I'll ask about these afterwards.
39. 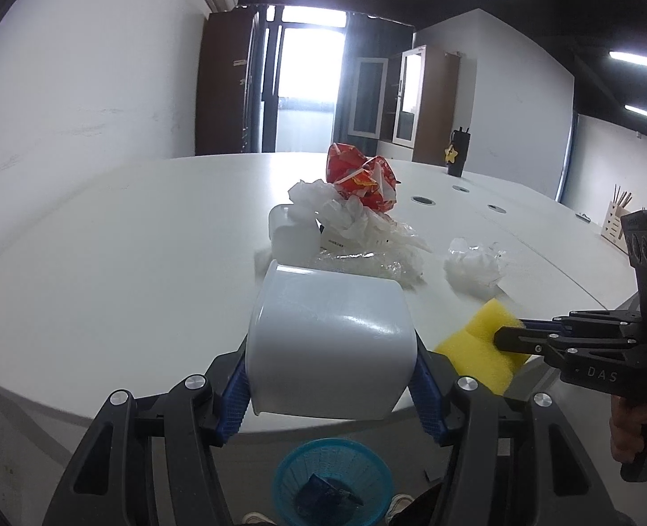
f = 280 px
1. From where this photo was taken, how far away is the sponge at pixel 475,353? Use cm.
I'd estimate 16.6 cm.
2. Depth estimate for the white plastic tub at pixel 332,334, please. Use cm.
It's 9.0 cm away.
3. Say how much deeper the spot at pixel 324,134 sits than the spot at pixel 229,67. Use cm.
Looks like 147.0 cm.
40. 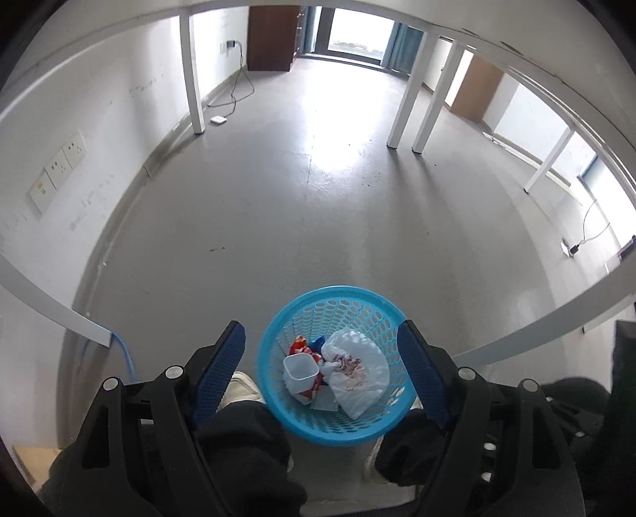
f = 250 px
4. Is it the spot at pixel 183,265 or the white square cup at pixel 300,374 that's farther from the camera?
Probably the spot at pixel 183,265.
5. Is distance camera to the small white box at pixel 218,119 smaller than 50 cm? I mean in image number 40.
no
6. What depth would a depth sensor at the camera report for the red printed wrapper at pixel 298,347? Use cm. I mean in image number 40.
48.4 cm.
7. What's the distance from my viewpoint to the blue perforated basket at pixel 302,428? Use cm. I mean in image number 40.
Its depth is about 28.9 cm.
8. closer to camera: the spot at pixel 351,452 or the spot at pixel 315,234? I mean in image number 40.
The spot at pixel 351,452 is nearer.
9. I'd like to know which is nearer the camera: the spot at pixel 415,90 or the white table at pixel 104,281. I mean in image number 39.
The white table at pixel 104,281, I think.
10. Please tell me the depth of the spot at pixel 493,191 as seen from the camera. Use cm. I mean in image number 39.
Roughly 91.2 cm from the viewpoint.
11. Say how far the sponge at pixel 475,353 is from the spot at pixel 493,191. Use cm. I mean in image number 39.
Around 100.1 cm.
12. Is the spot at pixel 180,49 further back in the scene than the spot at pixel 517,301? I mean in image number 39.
yes
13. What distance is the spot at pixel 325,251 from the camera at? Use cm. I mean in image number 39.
30.1 cm, roughly.
